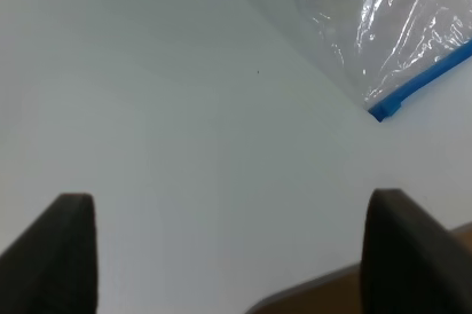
Measured against the claw, the bag @ [414, 12] lies right.
